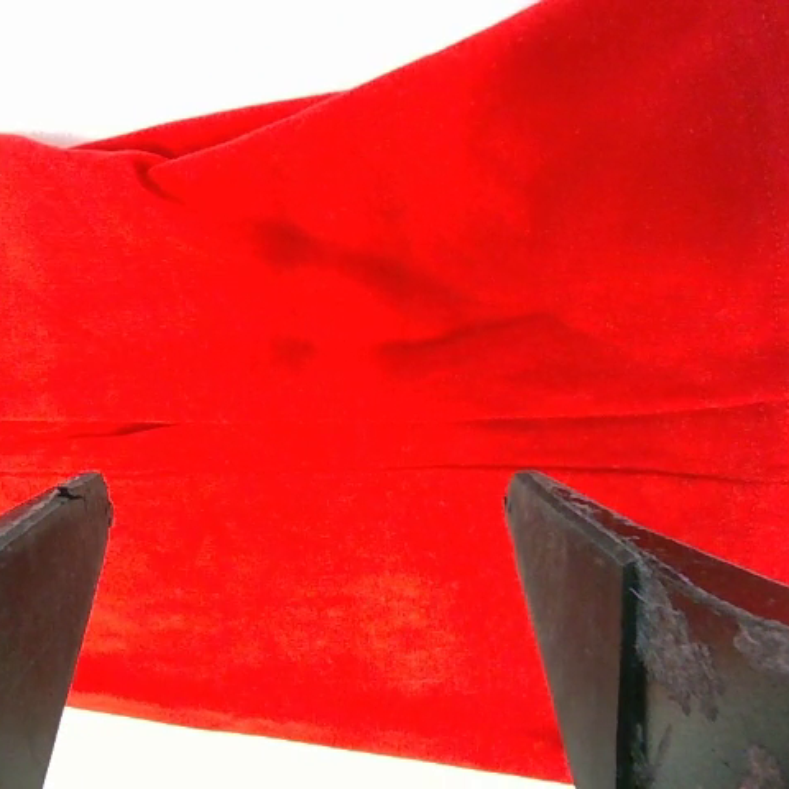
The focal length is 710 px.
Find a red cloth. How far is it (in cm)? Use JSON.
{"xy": [311, 308], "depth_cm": 21.0}
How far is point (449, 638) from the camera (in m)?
0.228
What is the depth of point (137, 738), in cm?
30.5
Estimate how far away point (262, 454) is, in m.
0.235
